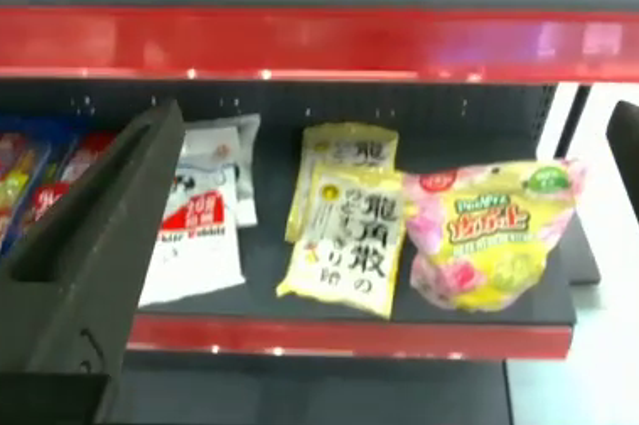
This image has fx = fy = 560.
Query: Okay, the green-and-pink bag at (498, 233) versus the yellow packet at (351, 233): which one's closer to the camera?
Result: The green-and-pink bag is closer.
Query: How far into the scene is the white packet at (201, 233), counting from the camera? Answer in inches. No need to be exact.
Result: Around 27 in.
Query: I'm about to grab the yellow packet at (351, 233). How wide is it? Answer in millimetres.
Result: About 120 mm across.
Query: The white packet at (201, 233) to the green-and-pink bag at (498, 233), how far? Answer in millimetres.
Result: About 349 mm, straight-line.
